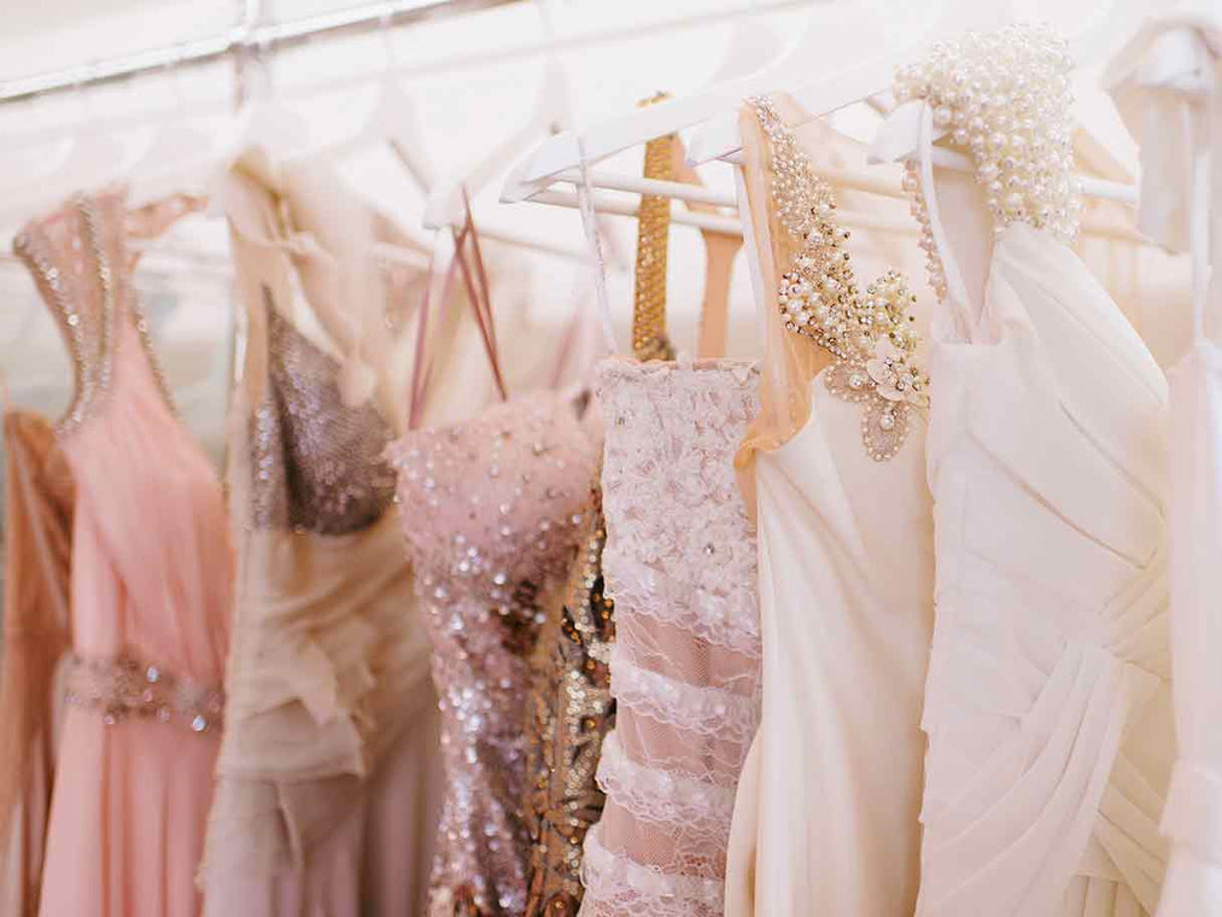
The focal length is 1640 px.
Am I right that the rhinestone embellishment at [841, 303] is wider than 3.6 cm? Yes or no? Yes
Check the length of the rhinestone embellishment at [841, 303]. 24.9 cm
